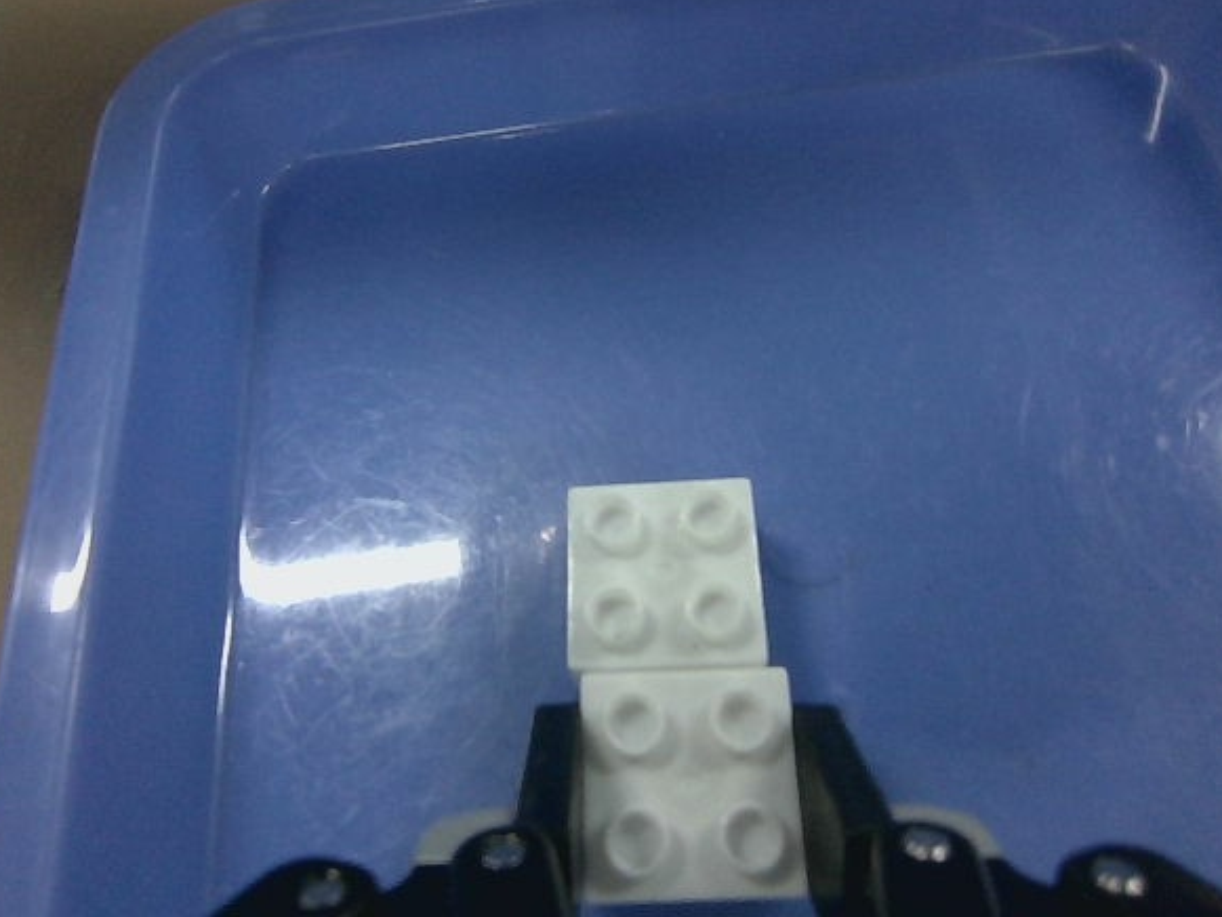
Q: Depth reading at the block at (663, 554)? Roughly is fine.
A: Its depth is about 16 cm.
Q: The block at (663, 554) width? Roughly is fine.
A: Around 3 cm, I'd say.
